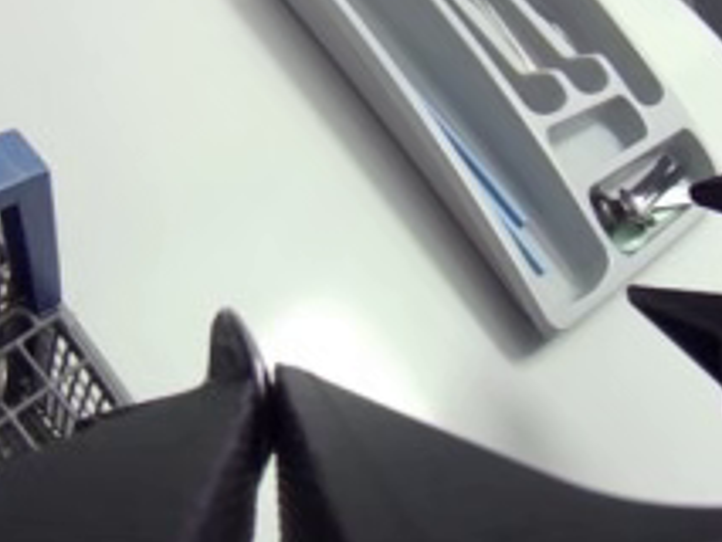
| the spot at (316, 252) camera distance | 451 mm |
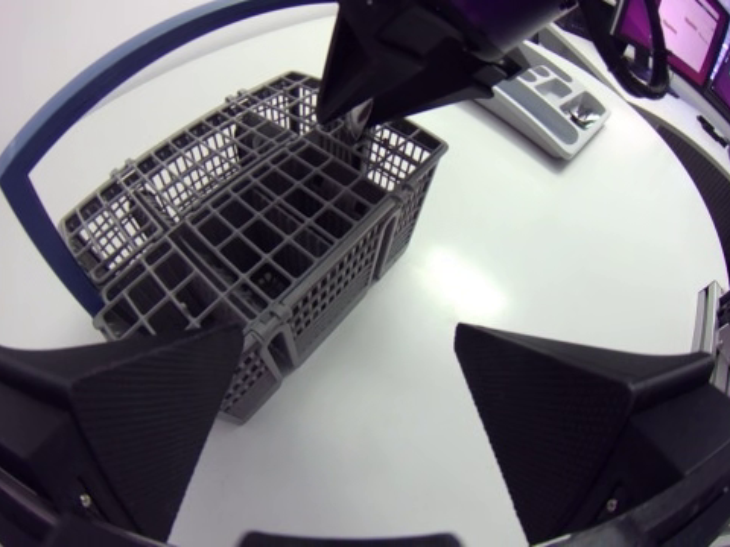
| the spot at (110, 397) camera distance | 48 mm |
